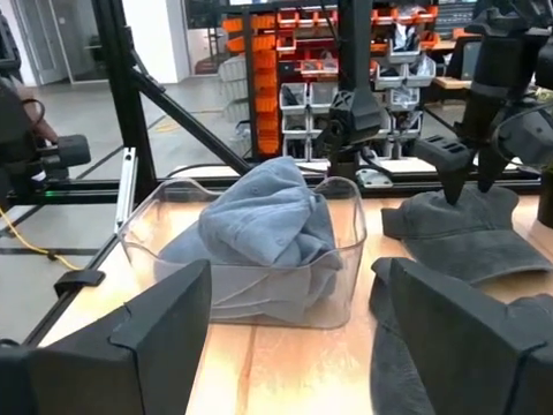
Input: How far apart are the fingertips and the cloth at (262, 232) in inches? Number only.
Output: 8.5
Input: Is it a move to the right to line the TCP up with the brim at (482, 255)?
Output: Yes
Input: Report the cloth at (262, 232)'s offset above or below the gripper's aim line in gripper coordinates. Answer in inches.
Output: 3.0 down
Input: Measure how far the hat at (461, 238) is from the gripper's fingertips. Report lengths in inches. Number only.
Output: 16.5
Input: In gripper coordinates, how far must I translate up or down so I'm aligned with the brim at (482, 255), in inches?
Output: 5.7 down
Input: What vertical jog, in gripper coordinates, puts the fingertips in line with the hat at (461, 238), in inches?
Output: 5.4 down
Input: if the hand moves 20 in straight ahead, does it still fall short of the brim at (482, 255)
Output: No
